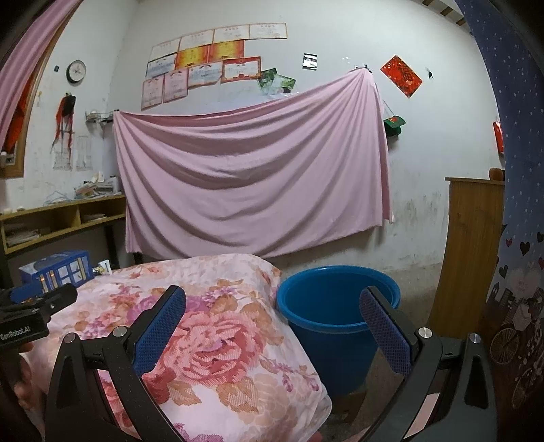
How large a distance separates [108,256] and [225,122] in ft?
4.517

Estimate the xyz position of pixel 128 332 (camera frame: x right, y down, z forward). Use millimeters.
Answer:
(-56, 42, 62)

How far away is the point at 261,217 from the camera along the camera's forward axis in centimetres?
123.9

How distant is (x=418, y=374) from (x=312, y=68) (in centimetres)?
158.2

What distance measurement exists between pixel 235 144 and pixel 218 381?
1.218 metres

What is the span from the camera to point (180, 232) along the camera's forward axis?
122.0 centimetres

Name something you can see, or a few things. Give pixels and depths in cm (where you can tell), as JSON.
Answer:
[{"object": "blue bucket", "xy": [336, 306], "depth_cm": 51.6}, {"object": "carton", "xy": [56, 270]}, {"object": "wooden cabinet", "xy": [472, 251]}, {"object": "dark blue patterned cloth", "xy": [520, 238]}]

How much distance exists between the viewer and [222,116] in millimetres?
1132

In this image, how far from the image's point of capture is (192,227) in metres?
1.209

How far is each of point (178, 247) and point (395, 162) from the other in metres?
1.552

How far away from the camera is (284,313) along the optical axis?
352 mm

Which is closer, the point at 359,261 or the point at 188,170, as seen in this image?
the point at 188,170

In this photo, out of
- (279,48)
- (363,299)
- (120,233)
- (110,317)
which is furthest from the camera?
(120,233)

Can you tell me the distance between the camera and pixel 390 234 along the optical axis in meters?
1.311

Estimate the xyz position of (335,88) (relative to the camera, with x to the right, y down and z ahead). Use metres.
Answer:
(0.433, -0.910, 1.107)

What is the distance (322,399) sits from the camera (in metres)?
0.180

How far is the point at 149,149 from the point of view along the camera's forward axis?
115.4 centimetres

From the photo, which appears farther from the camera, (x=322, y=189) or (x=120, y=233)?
(x=120, y=233)
